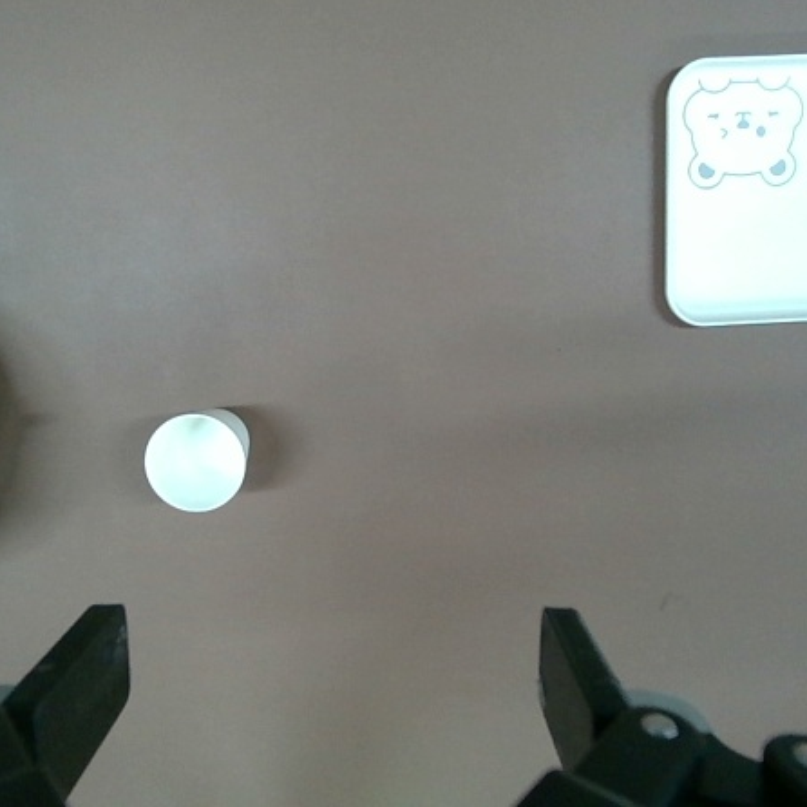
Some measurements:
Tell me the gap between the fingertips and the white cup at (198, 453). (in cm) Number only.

38.9

